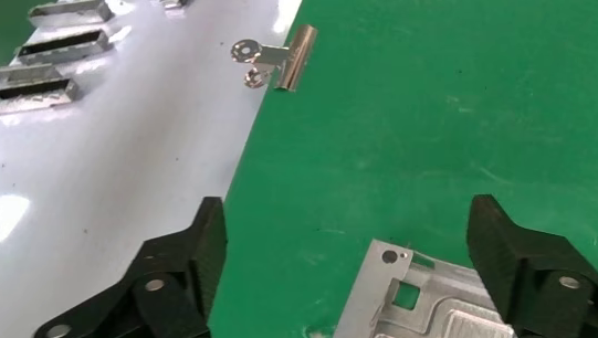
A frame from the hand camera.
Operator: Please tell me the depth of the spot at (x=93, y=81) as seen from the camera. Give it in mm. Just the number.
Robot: 618
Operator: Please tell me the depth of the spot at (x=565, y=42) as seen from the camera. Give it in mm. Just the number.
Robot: 342
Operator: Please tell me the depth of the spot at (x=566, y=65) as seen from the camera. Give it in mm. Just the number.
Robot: 329
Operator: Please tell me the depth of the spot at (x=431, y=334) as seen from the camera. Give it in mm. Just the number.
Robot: 241
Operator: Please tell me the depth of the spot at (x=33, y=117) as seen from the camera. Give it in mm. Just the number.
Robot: 608
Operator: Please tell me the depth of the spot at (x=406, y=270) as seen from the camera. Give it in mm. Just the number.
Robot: 260
